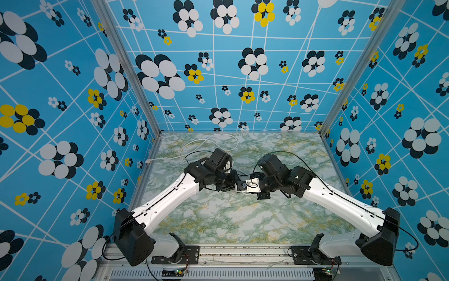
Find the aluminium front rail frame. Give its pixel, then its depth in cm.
(279, 264), 73.3 cm
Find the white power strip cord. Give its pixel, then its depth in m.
(147, 161), 1.079 m
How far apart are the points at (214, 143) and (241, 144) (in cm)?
18.0
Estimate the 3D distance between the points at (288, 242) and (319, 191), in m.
0.45
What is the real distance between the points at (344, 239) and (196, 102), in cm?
97.4
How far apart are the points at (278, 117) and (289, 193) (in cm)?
76.8
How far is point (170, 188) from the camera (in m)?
0.48
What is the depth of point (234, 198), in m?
0.92
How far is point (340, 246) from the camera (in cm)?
54.7
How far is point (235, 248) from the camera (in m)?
0.79
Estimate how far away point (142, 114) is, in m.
1.08
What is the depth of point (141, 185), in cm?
102.2
